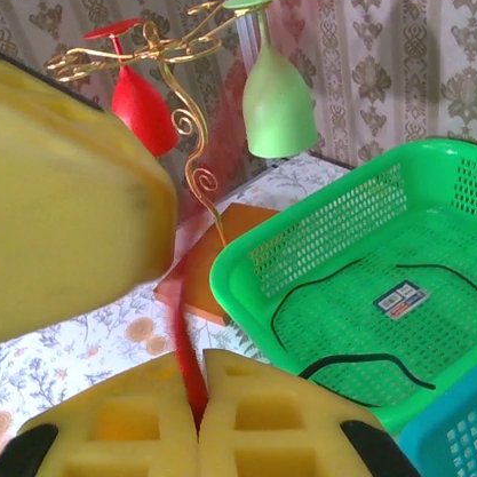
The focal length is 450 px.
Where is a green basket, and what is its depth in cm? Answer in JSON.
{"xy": [373, 288], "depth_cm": 53.0}
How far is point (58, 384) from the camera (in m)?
0.552
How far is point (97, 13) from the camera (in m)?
0.640
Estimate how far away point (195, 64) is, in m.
0.752
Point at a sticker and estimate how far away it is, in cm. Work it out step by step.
Location: (406, 296)
Endpoints: (393, 287), (409, 311)
Apparent span = sqrt((409 - 393)**2 + (311 - 287)**2) = 29 px
Actual span ~ 3.2 cm
Depth = focal length * actual span / apparent span = 450 * 3.2 / 29 = 49.7 cm
